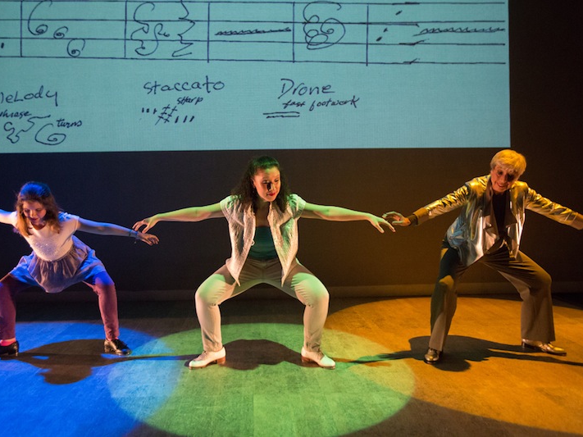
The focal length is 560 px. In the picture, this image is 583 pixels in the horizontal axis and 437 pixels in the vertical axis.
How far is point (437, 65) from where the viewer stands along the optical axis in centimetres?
507

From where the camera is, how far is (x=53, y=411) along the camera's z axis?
2.54 m

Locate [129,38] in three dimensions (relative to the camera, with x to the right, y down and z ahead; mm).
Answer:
(-1431, -1591, 4929)

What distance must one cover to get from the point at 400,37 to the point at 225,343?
3.17 m

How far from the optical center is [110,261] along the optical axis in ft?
16.9

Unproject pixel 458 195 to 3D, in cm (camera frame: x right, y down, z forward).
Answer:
(102, -14, 339)

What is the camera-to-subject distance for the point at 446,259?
3426 mm

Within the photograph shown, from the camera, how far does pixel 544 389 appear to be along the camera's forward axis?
2784mm

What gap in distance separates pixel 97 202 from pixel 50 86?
1100 mm

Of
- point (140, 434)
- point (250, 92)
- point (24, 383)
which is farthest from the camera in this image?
point (250, 92)

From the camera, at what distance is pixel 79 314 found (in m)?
4.62

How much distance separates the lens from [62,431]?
7.68 ft

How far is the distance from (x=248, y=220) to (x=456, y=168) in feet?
8.88

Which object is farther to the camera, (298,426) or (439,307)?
(439,307)

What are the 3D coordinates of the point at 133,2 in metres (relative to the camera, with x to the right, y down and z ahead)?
(-1.40, -1.91, 4.92)

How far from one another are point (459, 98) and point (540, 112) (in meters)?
0.83

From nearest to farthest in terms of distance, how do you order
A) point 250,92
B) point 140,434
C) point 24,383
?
1. point 140,434
2. point 24,383
3. point 250,92

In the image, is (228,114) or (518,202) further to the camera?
(228,114)

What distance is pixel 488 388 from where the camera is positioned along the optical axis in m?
2.81

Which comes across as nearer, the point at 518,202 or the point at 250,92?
the point at 518,202

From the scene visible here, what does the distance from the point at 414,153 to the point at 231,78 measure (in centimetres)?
181

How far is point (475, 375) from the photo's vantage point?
3.01 m

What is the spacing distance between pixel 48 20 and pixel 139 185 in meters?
1.64
